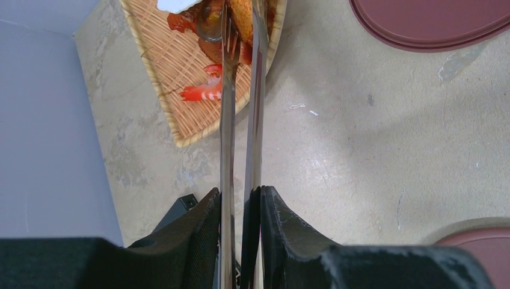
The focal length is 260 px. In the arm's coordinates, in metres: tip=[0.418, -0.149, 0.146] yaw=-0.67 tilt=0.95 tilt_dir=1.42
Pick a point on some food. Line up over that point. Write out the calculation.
Food: at (181, 21)
Spot straight below the gripper: (324, 165)
Offset right in the picture ≈ -0.158 m
Offset up in the picture ≈ 0.159 m
Picture right, in the arm's axes = (cos(yaw), sin(yaw)) = (cos(-0.67), sin(-0.67)) = (0.784, -0.621)
Picture up, in the arm's axes = (-sin(yaw), cos(yaw)) = (0.621, 0.784)
Move = offset right × picture right + offset up × picture up = -0.158 × (0.784, -0.621) + 0.159 × (0.621, 0.784) = (-0.025, 0.223) m
Goal = tip + move = (0.418, -0.149) + (-0.025, 0.223) = (0.393, 0.074) m
Length of the move = √((-0.025)² + 0.223²) = 0.224 m
Lined up before moving (within 0.02 m)? 0.224 ≥ 0.02, so no
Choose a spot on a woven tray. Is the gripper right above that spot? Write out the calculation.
Woven tray: at (174, 59)
Spot straight below the gripper: (324, 165)
Offset right in the picture ≈ -0.193 m
Offset up in the picture ≈ 0.124 m
Picture right, in the arm's axes = (cos(yaw), sin(yaw)) = (cos(-0.67), sin(-0.67)) = (0.784, -0.621)
Picture up, in the arm's axes = (-sin(yaw), cos(yaw)) = (0.621, 0.784)
Move = offset right × picture right + offset up × picture up = -0.193 × (0.784, -0.621) + 0.124 × (0.621, 0.784) = (-0.074, 0.217) m
Goal = tip + move = (0.418, -0.149) + (-0.074, 0.217) = (0.344, 0.068) m
Length of the move = √((-0.074)² + 0.217²) = 0.229 m
Lined up (within 0.02 m)? 0.229 ≥ 0.02, so no
